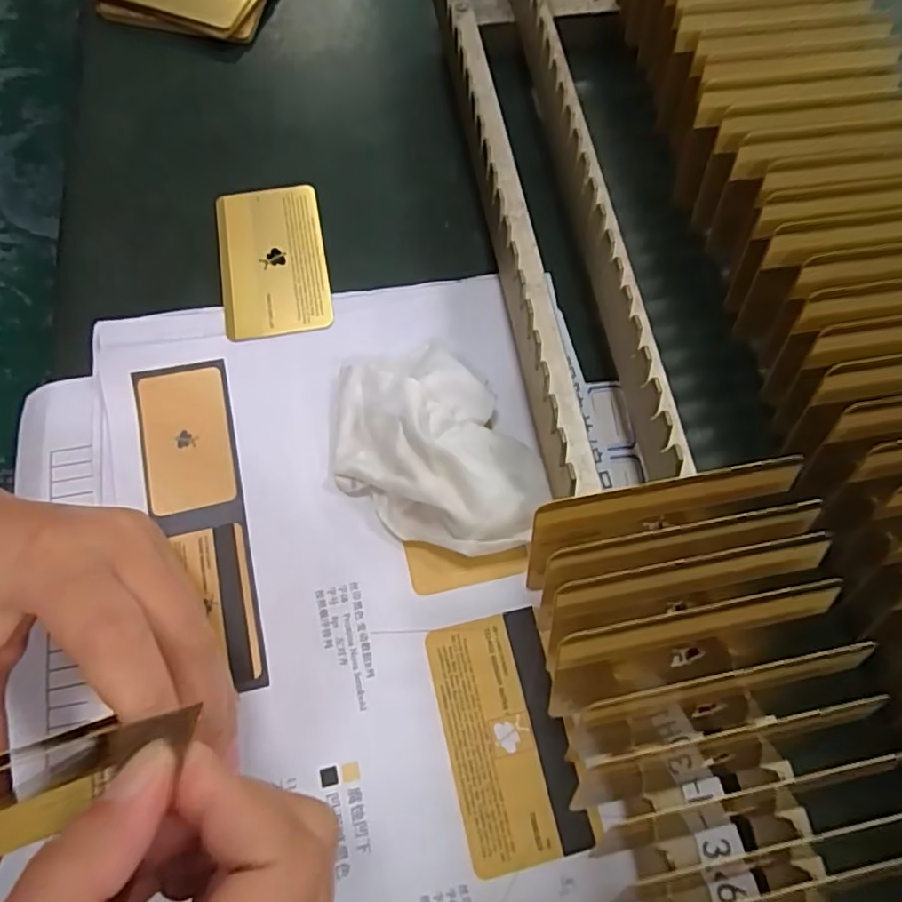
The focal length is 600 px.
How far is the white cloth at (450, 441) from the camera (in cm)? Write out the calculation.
Edges: (330, 463), (543, 465)
Real span ~ 8.8 cm
Span in the image = sqrt((543 - 330)**2 + (465 - 463)**2) = 213 px
Depth = focal length * real span / span in the image = 600 * 8.8 / 213 = 24.8 cm
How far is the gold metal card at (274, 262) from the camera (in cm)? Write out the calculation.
Edges: (260, 190), (280, 336)
Real span ~ 7.1 cm
Span in the image = sqrt((280 - 260)**2 + (336 - 190)**2) = 147 px
Depth = focal length * real span / span in the image = 600 * 7.1 / 147 = 29.0 cm
